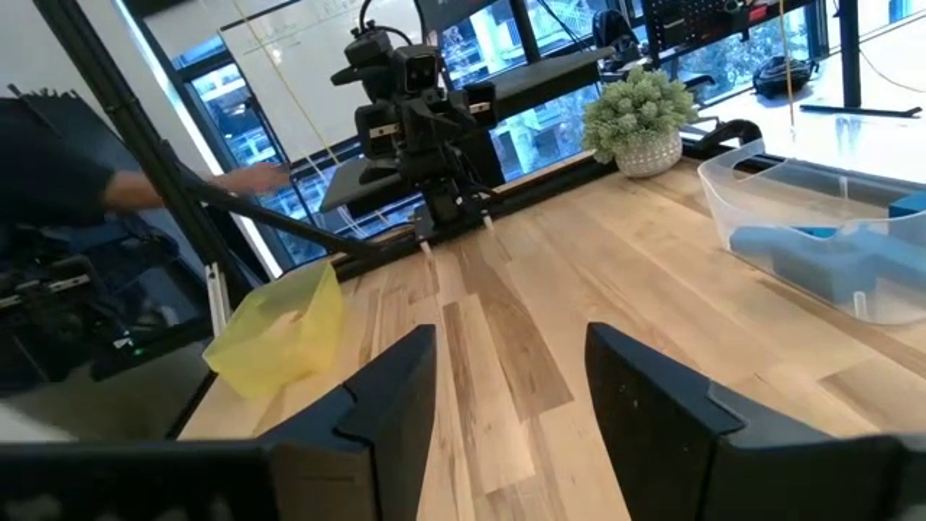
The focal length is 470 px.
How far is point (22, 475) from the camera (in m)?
0.036
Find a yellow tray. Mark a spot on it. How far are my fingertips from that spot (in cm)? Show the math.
Where the fingertips would meet: pixel (517, 342), depth: about 10.9 cm
Yellow tray: pixel (275, 346), depth: about 50.2 cm
Ahead = object depth - fingertip depth = 50.2 - 10.9 = 39.3 cm
Right of the fingertips: about -22.1 cm
Down from the fingertips: about 7.2 cm
Straight-line distance = sqrt(ahead^2 + right^2 + down^2) = sqrt(39.3^2 + (-22.1)^2 + 7.2^2) = 45.7 cm
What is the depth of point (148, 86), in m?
3.051
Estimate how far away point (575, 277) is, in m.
0.504
